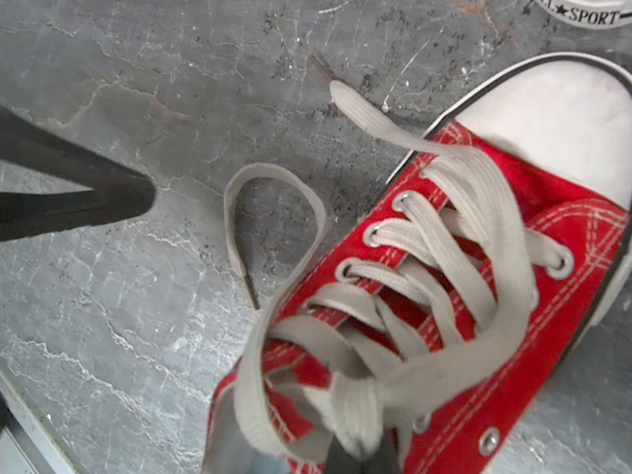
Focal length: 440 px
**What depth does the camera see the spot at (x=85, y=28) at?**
About 31.2 centimetres.

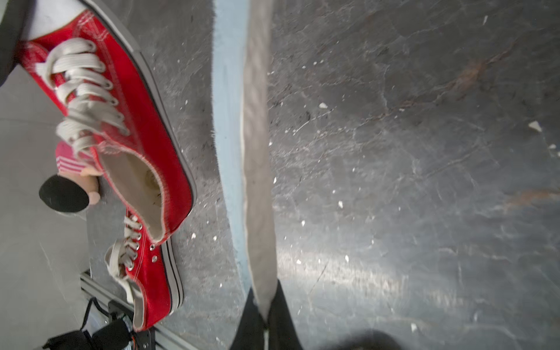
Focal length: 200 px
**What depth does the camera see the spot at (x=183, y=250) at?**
About 36.4 centimetres.

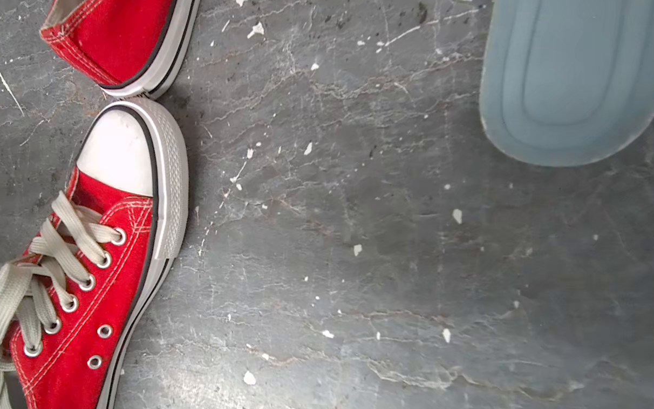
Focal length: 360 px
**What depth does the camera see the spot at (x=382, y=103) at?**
About 22.3 centimetres.

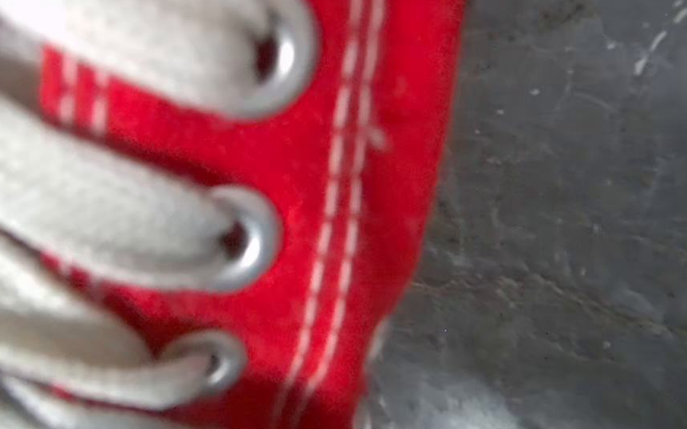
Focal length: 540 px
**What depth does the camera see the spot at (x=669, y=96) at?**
About 14.2 centimetres.

